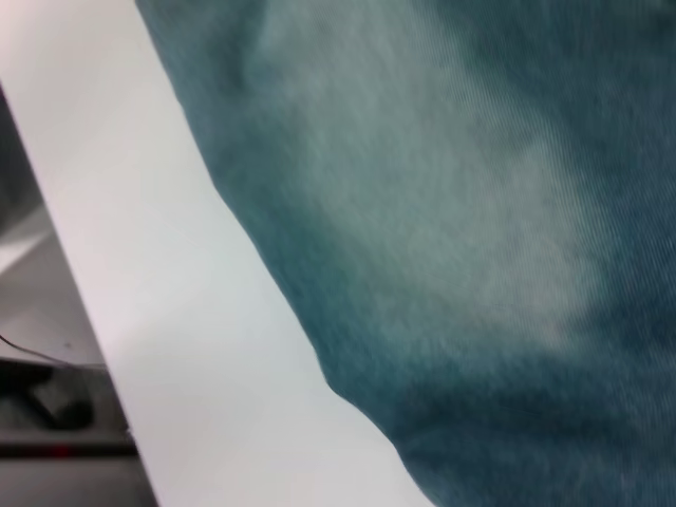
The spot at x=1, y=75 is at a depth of 39 cm.
